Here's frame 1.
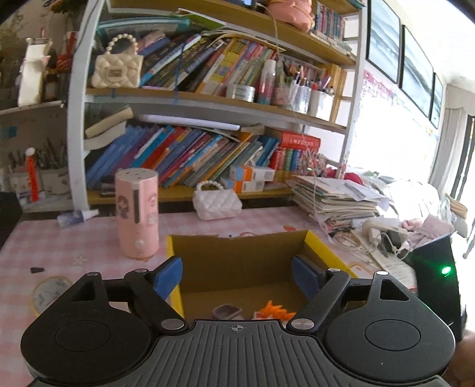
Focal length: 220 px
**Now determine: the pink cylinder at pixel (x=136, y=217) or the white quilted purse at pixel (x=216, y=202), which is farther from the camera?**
white quilted purse

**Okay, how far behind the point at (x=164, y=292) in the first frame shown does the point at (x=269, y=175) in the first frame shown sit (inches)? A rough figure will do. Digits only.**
25

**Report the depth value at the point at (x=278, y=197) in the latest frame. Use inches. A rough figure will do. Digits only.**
32

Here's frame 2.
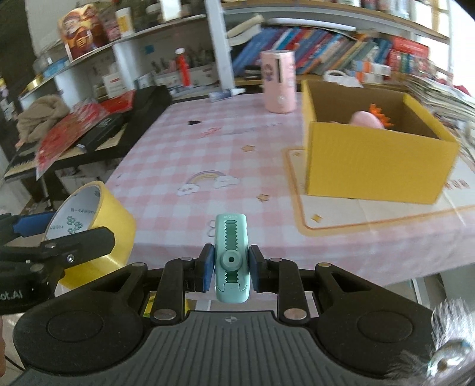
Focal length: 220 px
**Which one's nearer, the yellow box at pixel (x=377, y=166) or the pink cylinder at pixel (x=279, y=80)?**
yellow box

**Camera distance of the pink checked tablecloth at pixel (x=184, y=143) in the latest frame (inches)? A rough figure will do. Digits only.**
19

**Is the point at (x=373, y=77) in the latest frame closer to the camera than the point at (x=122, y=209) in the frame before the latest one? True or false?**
false

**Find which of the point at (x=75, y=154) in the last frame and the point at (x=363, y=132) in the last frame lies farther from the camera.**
point at (x=75, y=154) in the last frame

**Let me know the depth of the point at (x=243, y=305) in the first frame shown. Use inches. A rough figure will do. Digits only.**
14

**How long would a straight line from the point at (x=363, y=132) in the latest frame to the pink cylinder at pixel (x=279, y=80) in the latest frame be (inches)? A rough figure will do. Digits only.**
13

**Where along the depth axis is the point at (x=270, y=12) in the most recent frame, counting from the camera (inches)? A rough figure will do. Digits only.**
23

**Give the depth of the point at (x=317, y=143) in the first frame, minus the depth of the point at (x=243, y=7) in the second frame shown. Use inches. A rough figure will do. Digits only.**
15

